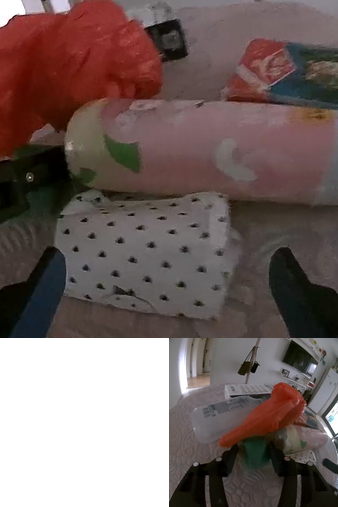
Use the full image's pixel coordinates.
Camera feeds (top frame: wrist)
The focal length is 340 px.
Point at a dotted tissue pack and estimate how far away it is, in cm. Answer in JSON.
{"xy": [144, 259], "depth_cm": 14.5}
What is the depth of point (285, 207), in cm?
17.2
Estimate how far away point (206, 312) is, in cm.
13.9
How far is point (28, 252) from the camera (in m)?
0.183
